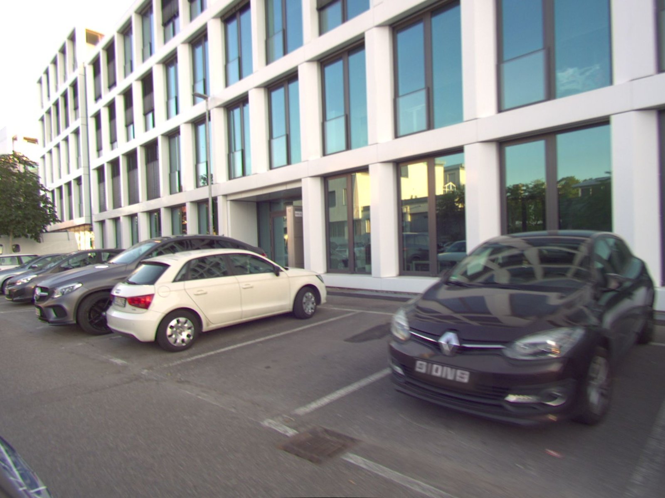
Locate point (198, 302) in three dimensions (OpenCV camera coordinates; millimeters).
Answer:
(-2007, 785, 6240)

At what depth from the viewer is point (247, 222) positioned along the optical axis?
54.8 ft

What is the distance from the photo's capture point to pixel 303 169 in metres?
12.7

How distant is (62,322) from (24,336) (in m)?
1.33

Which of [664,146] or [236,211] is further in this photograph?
[236,211]

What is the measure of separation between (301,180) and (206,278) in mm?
6993

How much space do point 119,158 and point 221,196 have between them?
11.7m

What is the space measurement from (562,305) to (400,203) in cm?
747

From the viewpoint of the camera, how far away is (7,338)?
25.4ft

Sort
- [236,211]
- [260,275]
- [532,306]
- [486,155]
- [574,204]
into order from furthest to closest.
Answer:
[574,204] → [236,211] → [486,155] → [260,275] → [532,306]

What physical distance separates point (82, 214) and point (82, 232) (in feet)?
4.44

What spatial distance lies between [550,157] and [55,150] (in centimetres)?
3919

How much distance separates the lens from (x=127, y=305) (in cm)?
600

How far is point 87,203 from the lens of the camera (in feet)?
96.2

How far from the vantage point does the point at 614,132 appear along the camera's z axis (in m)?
7.03

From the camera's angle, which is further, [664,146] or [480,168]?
[480,168]

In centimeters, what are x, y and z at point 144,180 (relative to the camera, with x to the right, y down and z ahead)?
(-999, -354, 2201)

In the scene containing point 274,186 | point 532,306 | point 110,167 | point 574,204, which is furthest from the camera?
point 110,167

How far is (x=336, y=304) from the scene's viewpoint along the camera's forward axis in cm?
938

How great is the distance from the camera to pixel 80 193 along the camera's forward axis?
1237 inches

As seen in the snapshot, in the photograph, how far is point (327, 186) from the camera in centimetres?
1251

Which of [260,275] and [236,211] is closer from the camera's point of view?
[260,275]

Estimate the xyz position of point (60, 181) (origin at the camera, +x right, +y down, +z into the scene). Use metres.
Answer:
(-21.86, -5.26, 33.37)
